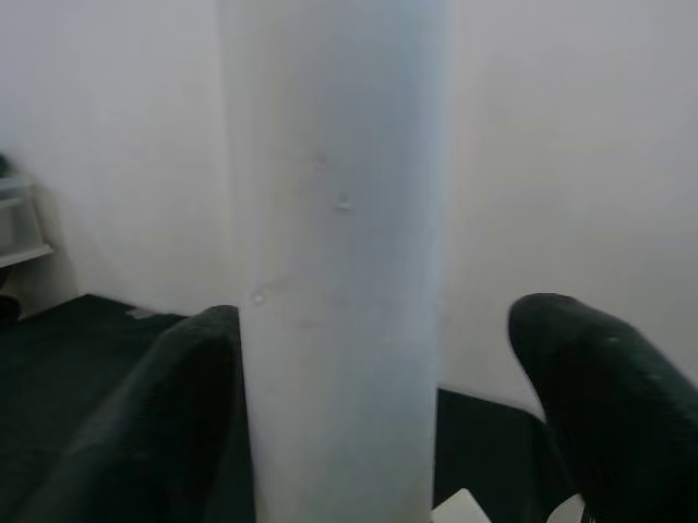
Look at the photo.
What is the depth value of the spot at pixel (32,193) in centimeters?

88.1 cm.

How much further away from here is the spot at pixel (63,267) than the spot at pixel (615,325) in centimeters?

84.9 cm.

closer to camera: the spot at pixel (135,264) or the spot at pixel (577,460)?

The spot at pixel (577,460).

Depth reading at the spot at pixel (178,356) in centimeters?

7.5 cm.

What's the distance to the spot at pixel (604,335) from the camera position in centimeters?

7.6 cm.

I need the actual distance from the spot at pixel (577,460) to the spot at pixel (178,356), not the on-screen one. Answer in centimeters.

6.9 cm.

